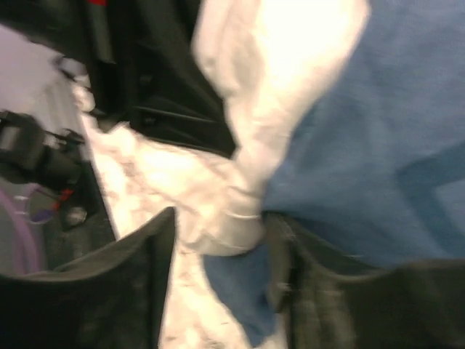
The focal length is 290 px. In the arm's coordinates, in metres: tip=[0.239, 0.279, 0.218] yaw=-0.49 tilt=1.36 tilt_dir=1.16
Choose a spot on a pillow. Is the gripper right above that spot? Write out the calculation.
Pillow: pixel (276, 73)
Spot straight below the gripper: (232, 221)
Offset right in the picture ≈ 0.041 m
Offset up in the picture ≈ 0.041 m
Picture right, in the arm's axes = (cos(yaw), sin(yaw)) = (cos(-0.49), sin(-0.49)) = (0.882, -0.471)
Picture up, in the arm's axes = (-sin(yaw), cos(yaw)) = (0.471, 0.882)
Move = offset right × picture right + offset up × picture up = 0.041 × (0.882, -0.471) + 0.041 × (0.471, 0.882) = (0.055, 0.017) m
New position = tip + move = (0.239, 0.279) + (0.055, 0.017) = (0.294, 0.296) m
Distance to move = √(0.055² + 0.017²) = 0.058 m
Lined up (within 0.02 m)? 0.058 ≥ 0.02, so no
